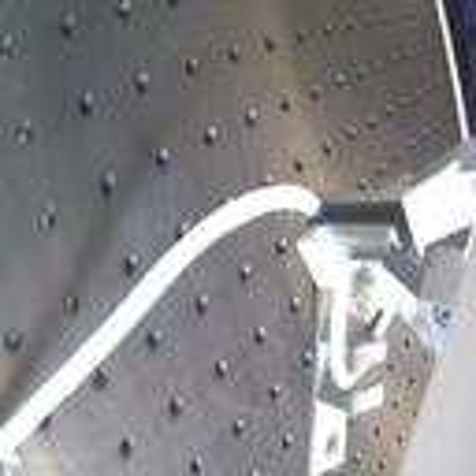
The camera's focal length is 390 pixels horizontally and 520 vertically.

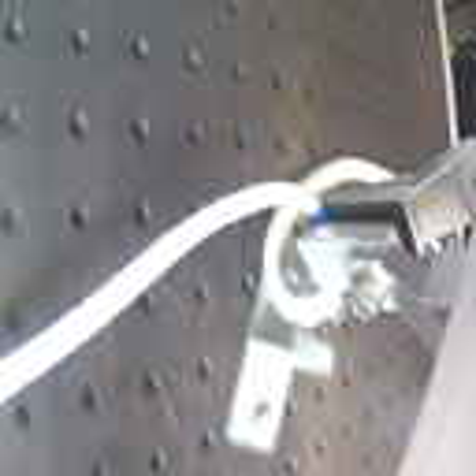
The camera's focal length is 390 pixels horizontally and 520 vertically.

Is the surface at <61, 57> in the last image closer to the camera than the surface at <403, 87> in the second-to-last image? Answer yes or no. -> yes
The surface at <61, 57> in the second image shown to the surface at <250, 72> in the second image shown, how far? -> roughly 8.7 centimetres
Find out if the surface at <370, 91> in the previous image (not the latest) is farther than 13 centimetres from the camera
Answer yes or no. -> yes
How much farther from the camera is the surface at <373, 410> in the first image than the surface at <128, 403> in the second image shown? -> 10.1 centimetres
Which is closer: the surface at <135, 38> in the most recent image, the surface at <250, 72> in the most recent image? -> the surface at <135, 38> in the most recent image
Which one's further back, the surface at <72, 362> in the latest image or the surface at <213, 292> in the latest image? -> the surface at <213, 292> in the latest image
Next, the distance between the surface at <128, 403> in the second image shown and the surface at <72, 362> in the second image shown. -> roughly 2.5 centimetres
